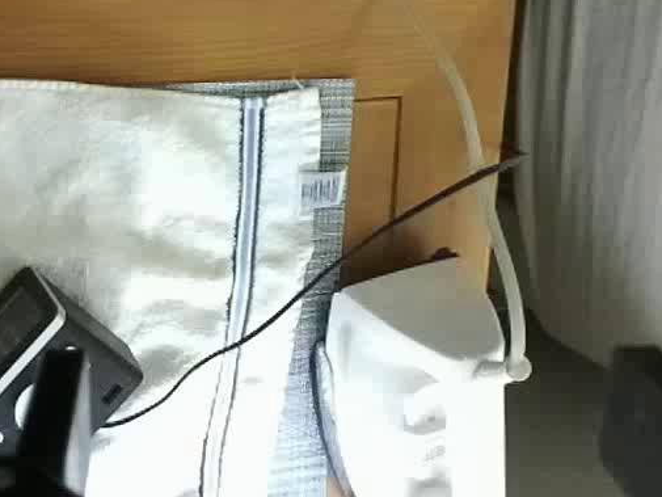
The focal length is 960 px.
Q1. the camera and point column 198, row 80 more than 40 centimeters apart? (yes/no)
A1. yes

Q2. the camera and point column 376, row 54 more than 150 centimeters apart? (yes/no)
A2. no

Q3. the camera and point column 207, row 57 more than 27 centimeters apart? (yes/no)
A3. yes

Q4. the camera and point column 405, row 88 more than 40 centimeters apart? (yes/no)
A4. yes

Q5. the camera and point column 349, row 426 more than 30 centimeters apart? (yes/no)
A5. yes

